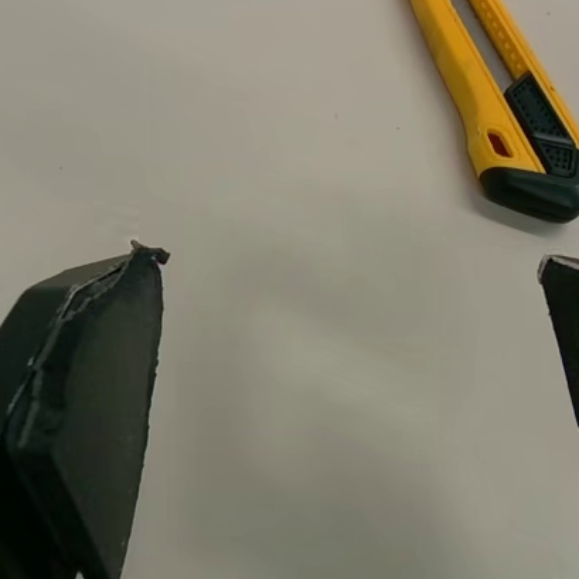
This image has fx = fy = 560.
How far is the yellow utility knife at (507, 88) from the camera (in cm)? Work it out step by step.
Physical size ≈ 3.0 cm
Edges: (459, 109), (545, 72)
Size in the image = sqrt((545 - 459)^2 + (109 - 72)^2) = 94 px
Depth = focal length * physical size / size in the image = 560 * 3.0 / 94 = 17.9 cm
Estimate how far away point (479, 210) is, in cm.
17.6
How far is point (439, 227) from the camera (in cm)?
17.2
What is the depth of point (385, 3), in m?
0.211
